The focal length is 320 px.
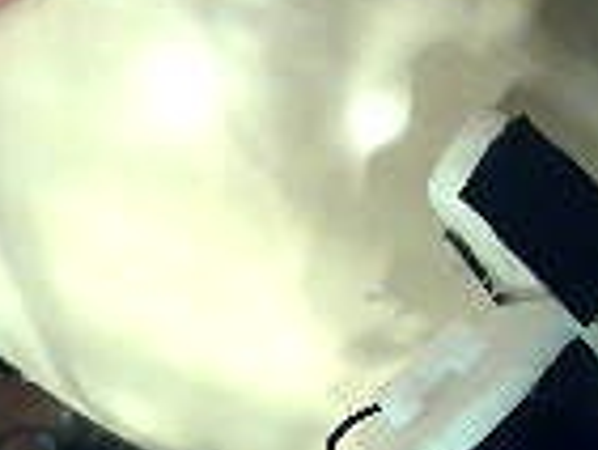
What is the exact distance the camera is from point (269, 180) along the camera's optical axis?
86 mm

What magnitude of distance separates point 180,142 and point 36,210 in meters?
0.09

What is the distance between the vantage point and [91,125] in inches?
3.40

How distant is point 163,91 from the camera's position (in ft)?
0.25

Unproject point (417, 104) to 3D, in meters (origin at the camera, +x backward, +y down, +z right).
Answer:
(-0.069, -0.027, 0.027)

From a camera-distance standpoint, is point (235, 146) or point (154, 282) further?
point (154, 282)

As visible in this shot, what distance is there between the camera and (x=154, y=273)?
115mm

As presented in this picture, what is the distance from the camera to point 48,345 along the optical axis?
187 millimetres

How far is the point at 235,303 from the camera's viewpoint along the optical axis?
0.11 m

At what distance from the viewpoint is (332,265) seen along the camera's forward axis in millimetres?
95

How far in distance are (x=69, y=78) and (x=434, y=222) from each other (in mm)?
115

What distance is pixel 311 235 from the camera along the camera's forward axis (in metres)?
0.09

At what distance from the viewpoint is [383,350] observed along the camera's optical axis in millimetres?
109

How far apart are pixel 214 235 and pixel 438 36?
0.267ft

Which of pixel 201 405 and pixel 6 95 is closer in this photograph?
pixel 6 95

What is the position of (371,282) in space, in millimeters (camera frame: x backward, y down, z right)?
(-96, 17, 22)

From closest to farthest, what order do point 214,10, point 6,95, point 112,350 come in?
point 214,10
point 6,95
point 112,350

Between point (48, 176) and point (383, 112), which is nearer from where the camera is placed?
point (383, 112)

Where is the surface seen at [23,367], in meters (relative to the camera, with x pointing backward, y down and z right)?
(-0.246, 0.155, -0.293)

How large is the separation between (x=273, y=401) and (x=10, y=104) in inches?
6.87

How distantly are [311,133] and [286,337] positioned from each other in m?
0.08

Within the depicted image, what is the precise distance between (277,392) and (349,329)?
0.192ft

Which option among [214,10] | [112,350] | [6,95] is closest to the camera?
[214,10]
